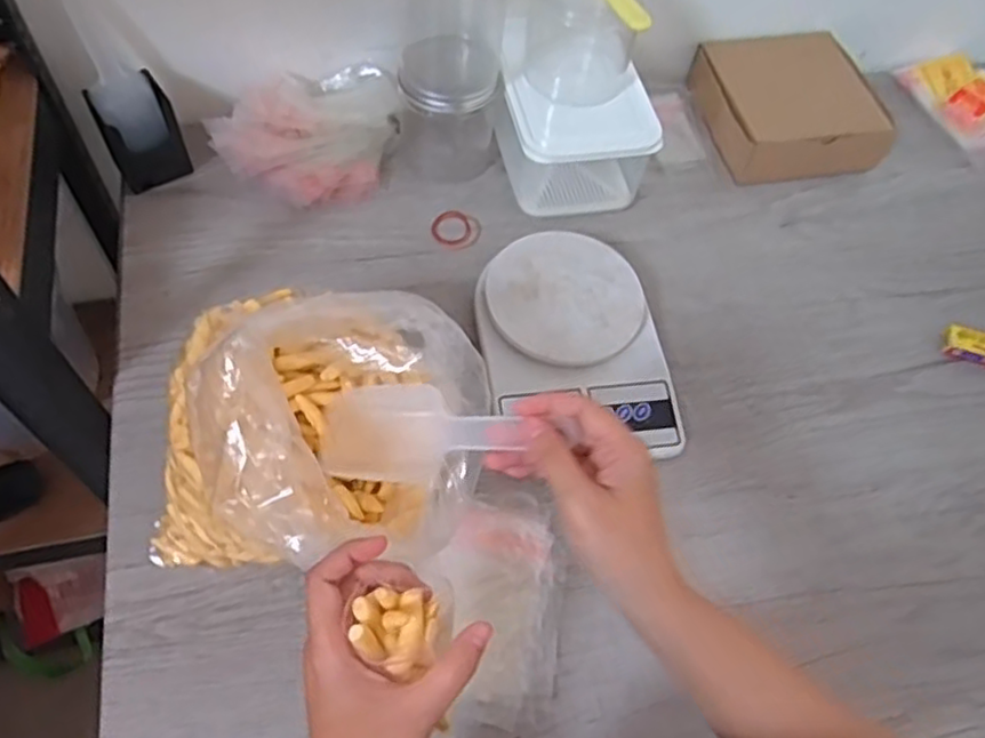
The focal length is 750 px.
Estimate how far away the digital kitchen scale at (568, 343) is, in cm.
62.2
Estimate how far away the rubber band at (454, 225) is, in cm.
70.9
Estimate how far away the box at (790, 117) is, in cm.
79.1
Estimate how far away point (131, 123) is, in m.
0.652
